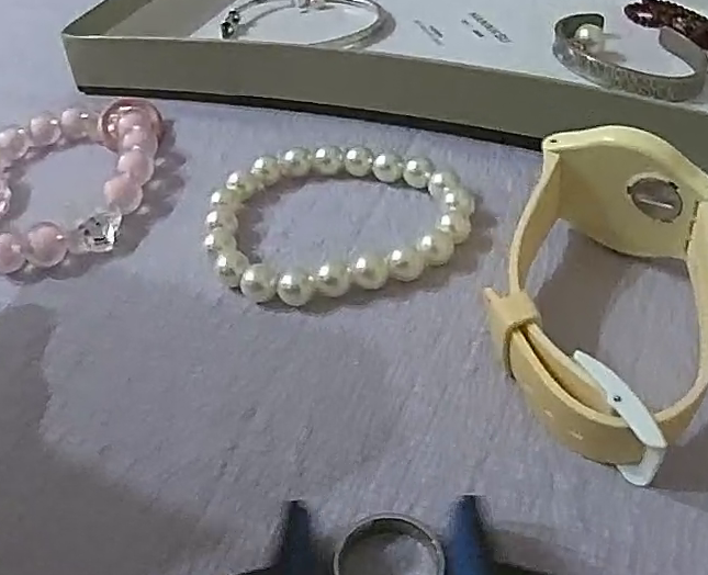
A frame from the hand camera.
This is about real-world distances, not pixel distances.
Question: How much is the distance from pixel [164, 251] to pixel [181, 421]?
Answer: Roughly 0.060 meters.

Question: Which is nearer to the camera, would you say: pixel [181, 421] or pixel [164, 251]?
Answer: Pixel [181, 421].

Question: From the viewpoint of this shot, is pixel [446, 142] under 0.1 meters away? Reply YES or NO.
Answer: NO.

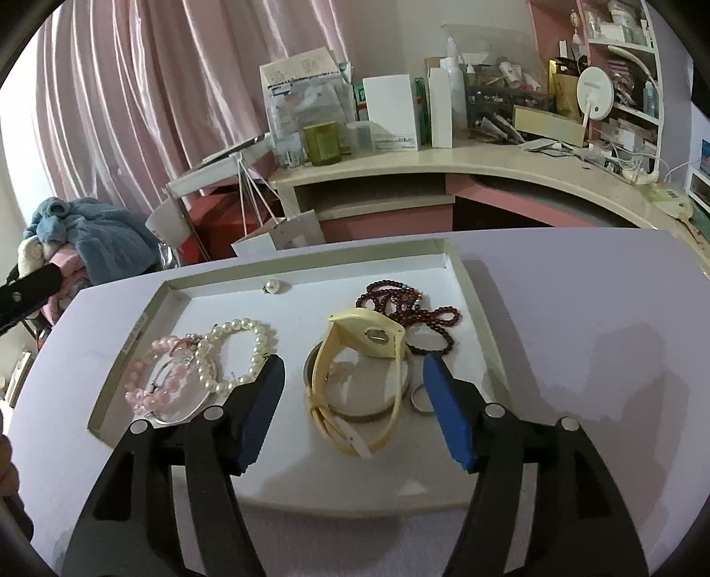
Question: How much is the distance from pixel [262, 246] to pixel [382, 484]?
Answer: Roughly 0.505 meters.

Question: Which is nearer to the camera, would you say: pixel [292, 332] or pixel [382, 484]?
Answer: Pixel [382, 484].

Question: From the viewpoint of this shot, is pixel [333, 419] under 0.06 meters away? Reply YES or NO.
Answer: NO.

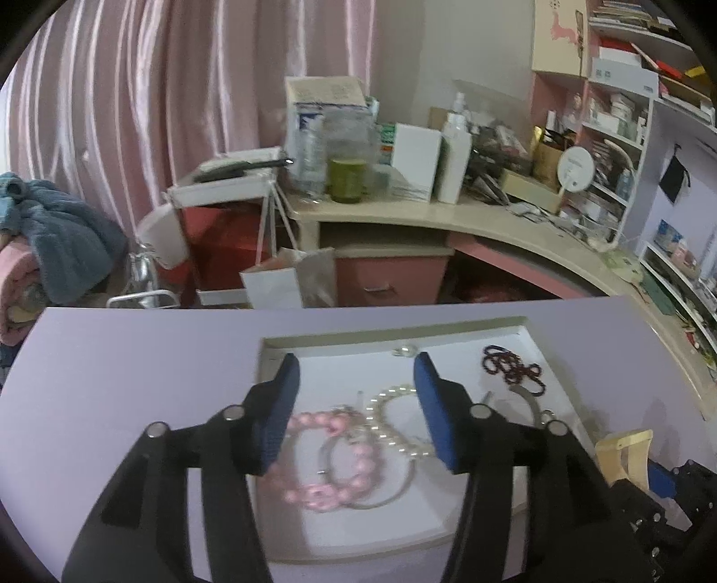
Question: How much is the distance from pixel [333, 211] to pixel [499, 134]?
Answer: Roughly 0.716 meters.

Question: Which is nearer to the camera, would you say: pixel [400, 280] or pixel [285, 215]?
Answer: Pixel [285, 215].

Question: From the viewpoint of this shot, is pixel [407, 430] under 0.4 meters away? Reply YES or NO.
Answer: YES.

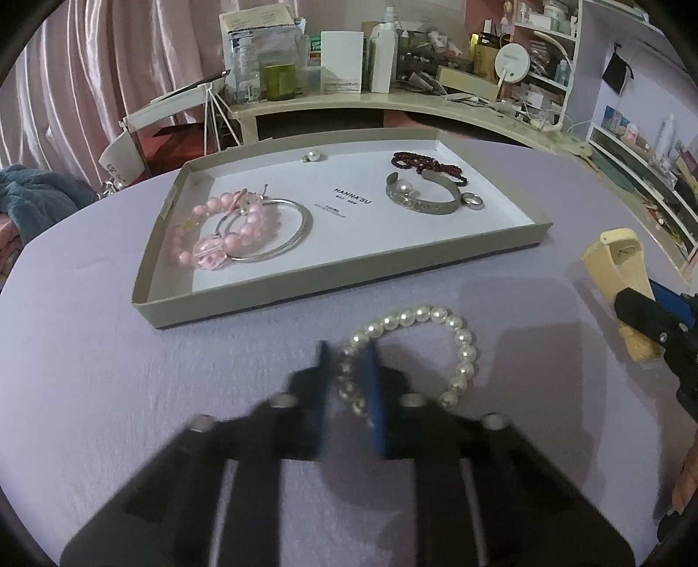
Question: How much is the distance from pixel [381, 60] to pixel [312, 78]?
Answer: Roughly 0.195 meters.

Question: Which is nearer to the camera, would you say: pixel [538, 382] or pixel [312, 78]?
Answer: Pixel [538, 382].

Question: From the viewpoint of this shot, is pixel [545, 263] under 0.1 meters away? Reply YES or NO.
Answer: NO.

